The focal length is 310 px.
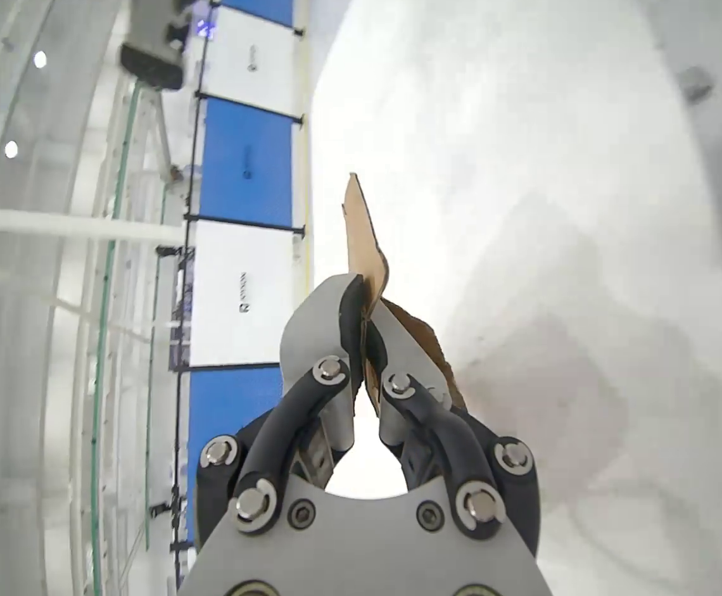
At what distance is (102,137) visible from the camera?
15.739 feet

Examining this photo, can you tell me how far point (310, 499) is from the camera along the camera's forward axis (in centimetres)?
6.0

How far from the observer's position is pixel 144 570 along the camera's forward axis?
389.2 centimetres

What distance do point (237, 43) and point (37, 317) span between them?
4.356 metres

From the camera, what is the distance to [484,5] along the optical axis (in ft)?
0.820

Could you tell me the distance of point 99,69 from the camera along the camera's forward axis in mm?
4765

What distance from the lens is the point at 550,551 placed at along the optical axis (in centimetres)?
17.8

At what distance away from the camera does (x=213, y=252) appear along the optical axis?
9.456 feet

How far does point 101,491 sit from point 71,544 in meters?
0.740

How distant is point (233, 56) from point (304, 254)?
7.975 ft

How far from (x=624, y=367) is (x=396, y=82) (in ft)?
1.303

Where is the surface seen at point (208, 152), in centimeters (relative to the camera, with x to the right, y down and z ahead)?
(-156.0, -148.5, 307.8)

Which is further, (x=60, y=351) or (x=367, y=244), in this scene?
(x=60, y=351)

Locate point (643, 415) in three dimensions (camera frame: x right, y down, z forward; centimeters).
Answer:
(14.4, 6.0, 14.3)

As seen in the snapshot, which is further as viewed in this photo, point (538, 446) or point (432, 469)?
point (538, 446)

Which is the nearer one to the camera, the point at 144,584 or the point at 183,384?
the point at 183,384

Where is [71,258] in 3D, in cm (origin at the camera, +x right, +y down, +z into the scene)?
(-429.7, -59.8, 432.2)

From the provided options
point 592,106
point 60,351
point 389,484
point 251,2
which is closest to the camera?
point 592,106

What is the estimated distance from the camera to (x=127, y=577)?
3787mm

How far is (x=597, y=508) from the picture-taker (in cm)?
15.7

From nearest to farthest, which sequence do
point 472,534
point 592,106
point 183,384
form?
point 472,534 → point 592,106 → point 183,384

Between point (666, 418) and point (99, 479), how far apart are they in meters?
6.012

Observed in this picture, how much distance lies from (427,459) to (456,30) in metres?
0.370
